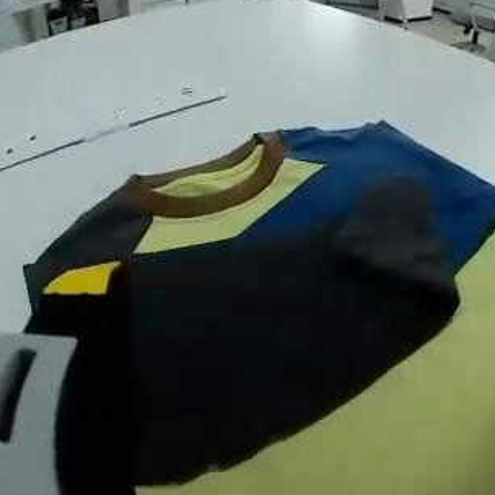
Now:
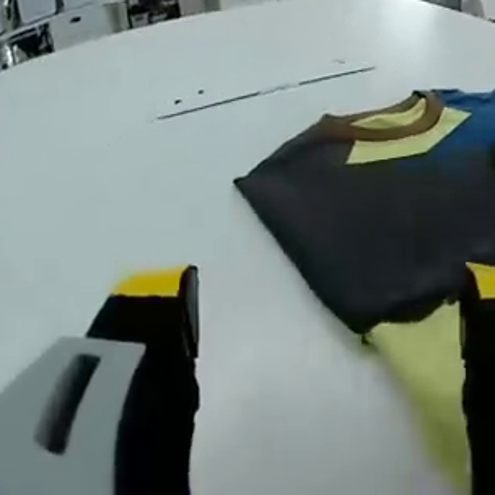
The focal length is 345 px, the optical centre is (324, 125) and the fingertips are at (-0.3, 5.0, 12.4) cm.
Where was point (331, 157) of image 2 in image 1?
[121, 241]
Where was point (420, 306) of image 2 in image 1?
[179, 468]
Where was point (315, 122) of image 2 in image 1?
[120, 186]
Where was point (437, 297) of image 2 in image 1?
[202, 460]
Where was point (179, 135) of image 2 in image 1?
out of view
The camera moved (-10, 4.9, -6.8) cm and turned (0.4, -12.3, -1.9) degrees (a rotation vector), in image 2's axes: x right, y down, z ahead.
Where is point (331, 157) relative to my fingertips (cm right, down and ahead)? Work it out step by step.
In image 1: (121, 241)
Lens distortion: too large to triangulate
Depth ≈ 28.4 cm
Right of the camera = (x − centre x) × depth ÷ focal length = (331 − 324) × 28.4 ÷ 345 = 0.6 cm
Down from the camera = (y − centre y) × depth ÷ focal length = (157 − 125) × 28.4 ÷ 345 = 2.6 cm
Offset = (right, down, depth) − fingertips = (0.6, 2.6, 28.4) − (-0.3, 5.0, 12.4) = (0.9, -2.4, 16.0) cm
Is that point where the fingertips would close? no
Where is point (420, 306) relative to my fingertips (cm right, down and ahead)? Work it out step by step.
In image 1: (179, 468)
Lens distortion: too large to triangulate
Depth ≈ 15.7 cm
Right of the camera ≈ 5.0 cm
Down from the camera ≈ 9.5 cm
Offset = (right, down, depth) − fingertips = (5.0, 9.5, 15.7) − (-0.3, 5.0, 12.4) = (5.3, 4.5, 3.3) cm
Is that point where the fingertips would close? no
